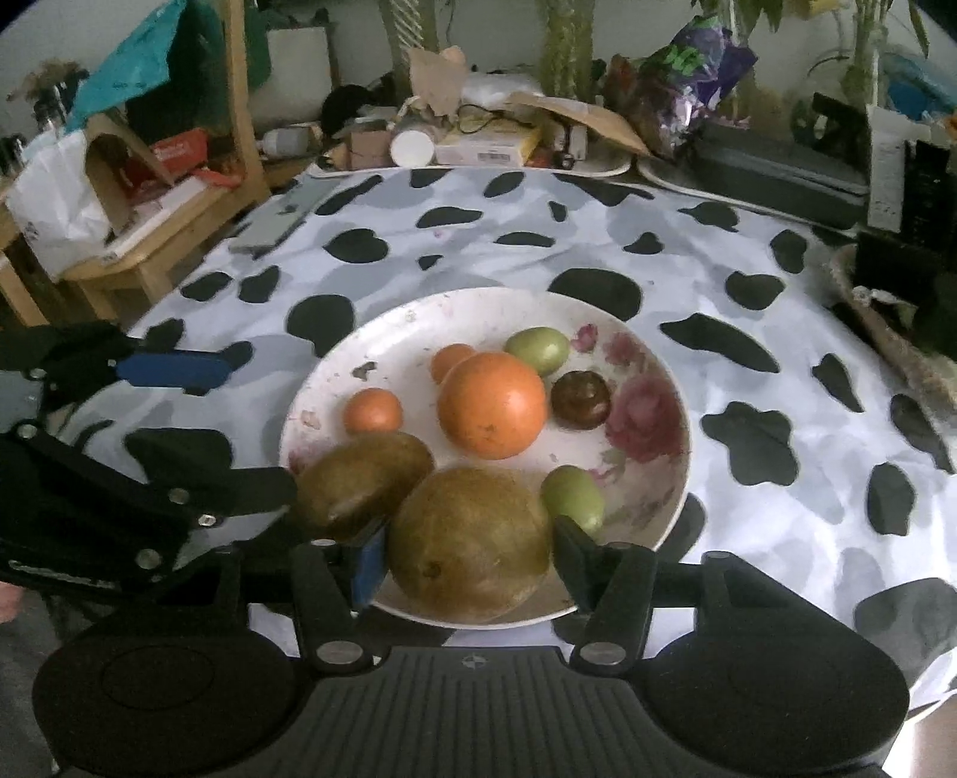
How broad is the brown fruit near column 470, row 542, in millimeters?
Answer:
46 mm
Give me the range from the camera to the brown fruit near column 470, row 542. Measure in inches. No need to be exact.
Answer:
4 in
